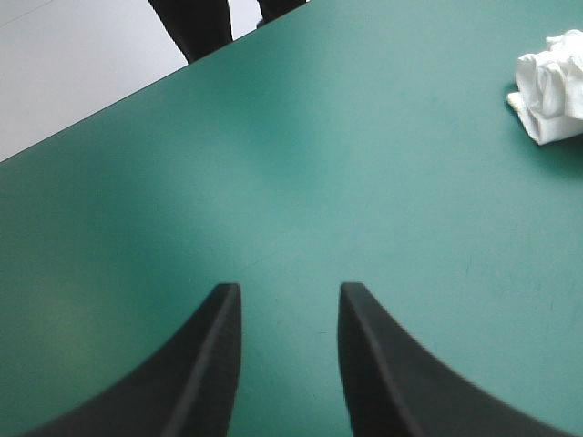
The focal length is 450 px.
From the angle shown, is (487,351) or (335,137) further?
(335,137)

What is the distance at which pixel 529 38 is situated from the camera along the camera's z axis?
1.975ft

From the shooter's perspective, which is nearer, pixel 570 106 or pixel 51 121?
pixel 570 106

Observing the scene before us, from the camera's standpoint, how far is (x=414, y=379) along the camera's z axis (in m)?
0.074

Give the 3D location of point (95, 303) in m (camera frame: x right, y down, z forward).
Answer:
(-0.219, 0.123, 0.517)

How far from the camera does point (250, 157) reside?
0.580m

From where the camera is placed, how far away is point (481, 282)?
464 mm

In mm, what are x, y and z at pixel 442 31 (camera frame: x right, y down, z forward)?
(214, -229, 631)

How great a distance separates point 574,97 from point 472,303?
9.44 inches

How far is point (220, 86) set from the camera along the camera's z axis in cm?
64.6

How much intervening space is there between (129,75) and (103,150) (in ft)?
4.537

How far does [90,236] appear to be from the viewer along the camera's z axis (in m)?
0.560

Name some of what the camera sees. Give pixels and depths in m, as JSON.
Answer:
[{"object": "T-shirt", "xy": [551, 86], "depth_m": 0.488}]

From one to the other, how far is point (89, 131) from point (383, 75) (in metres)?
0.418

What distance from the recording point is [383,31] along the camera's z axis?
648mm

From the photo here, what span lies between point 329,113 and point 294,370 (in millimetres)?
321

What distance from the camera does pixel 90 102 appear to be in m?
1.833

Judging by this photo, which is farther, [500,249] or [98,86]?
[98,86]
